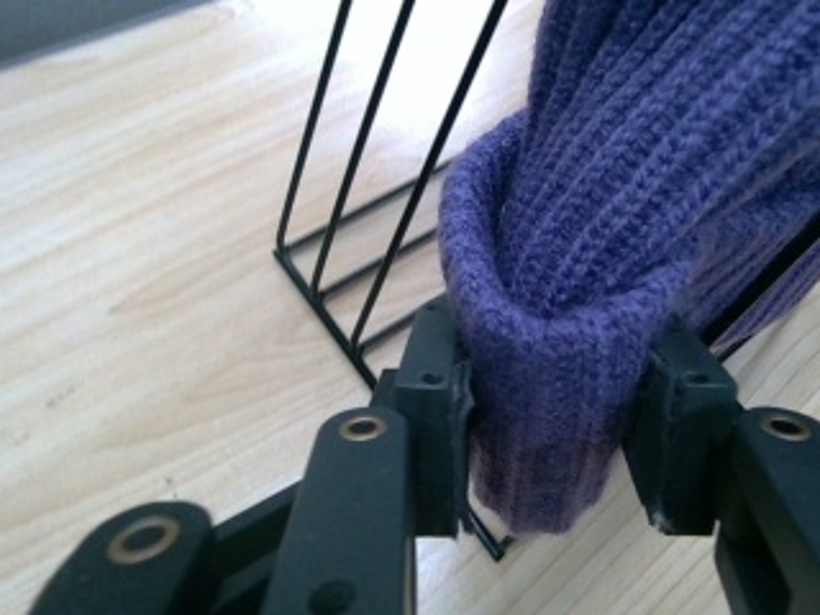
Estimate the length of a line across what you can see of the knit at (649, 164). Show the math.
Physical size ~ 5.2 cm
Endpoints: (533, 64), (766, 265)
Size in pixels = sqrt((766 - 533)**2 + (265 - 64)**2) = 308 px
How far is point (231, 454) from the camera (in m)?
0.206
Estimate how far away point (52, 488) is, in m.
0.196
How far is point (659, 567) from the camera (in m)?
0.196
